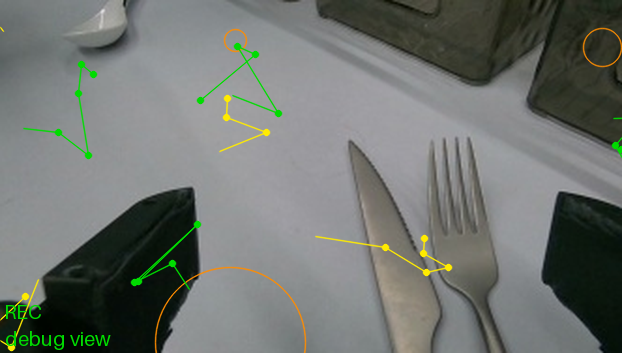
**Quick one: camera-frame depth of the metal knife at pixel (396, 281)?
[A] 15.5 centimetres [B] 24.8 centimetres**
A

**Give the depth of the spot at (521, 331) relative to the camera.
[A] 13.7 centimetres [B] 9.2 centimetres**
A

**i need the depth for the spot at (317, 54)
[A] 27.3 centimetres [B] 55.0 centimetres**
A

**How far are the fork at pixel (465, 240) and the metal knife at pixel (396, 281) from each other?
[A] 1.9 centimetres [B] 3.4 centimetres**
B

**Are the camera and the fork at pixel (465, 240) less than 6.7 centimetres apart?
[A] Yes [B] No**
B

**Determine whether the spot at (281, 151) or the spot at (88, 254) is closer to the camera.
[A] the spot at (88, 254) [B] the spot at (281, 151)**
A

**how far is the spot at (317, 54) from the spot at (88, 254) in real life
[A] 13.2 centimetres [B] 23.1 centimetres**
B

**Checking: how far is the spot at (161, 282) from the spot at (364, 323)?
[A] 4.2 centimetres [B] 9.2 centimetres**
B

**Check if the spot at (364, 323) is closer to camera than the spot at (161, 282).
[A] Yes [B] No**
B

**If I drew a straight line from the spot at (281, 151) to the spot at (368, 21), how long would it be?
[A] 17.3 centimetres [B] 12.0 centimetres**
B

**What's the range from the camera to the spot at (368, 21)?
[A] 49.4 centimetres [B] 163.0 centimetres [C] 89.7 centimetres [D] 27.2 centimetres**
D

